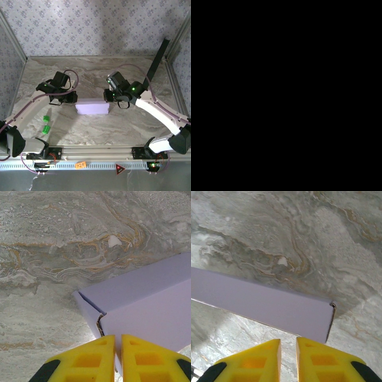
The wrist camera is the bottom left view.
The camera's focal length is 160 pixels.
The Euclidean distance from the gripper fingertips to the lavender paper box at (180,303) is 5.4 cm.
